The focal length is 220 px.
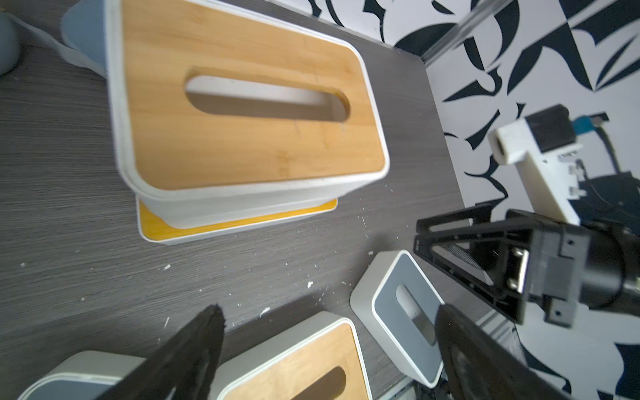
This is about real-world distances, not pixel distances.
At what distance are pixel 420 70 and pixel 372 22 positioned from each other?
8.58 inches

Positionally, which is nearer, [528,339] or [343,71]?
[343,71]

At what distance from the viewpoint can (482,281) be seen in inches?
6.51

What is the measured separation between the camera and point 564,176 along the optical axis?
172 millimetres

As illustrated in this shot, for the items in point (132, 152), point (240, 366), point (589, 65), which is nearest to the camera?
point (132, 152)

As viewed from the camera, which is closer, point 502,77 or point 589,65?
point 589,65

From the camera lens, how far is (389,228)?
47.4 centimetres

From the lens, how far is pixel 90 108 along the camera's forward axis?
269 mm

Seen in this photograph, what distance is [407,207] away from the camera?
1.707ft

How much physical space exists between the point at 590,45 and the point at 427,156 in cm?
37.6

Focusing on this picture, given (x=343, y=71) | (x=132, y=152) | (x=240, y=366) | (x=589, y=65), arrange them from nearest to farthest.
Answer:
(x=132, y=152)
(x=343, y=71)
(x=240, y=366)
(x=589, y=65)

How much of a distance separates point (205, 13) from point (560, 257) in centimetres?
27.1

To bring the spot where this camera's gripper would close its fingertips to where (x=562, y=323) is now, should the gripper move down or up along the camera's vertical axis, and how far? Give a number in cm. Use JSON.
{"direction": "down", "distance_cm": 2.9}

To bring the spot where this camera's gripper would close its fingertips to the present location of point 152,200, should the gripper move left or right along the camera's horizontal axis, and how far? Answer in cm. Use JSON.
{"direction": "left", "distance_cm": 8.4}

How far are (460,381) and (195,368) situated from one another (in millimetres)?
96

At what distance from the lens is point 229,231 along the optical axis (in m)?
0.31

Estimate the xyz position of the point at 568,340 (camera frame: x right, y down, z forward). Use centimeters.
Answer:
(59.7, 34.2, 55.0)

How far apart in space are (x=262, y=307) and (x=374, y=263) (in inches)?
8.11

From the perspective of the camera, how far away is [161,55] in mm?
122

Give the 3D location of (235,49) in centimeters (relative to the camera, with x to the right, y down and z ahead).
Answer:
(-5.9, -8.8, 14.6)

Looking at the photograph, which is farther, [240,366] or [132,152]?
[240,366]

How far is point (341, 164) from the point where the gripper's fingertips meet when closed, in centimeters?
10.3

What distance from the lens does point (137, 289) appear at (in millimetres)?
252

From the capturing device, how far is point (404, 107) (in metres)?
0.61

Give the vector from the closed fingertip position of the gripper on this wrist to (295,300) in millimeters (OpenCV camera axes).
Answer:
(-47, 103, 243)

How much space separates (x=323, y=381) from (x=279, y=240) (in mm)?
179

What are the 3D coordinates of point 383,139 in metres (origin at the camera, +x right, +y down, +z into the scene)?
(0.051, -0.044, 0.199)
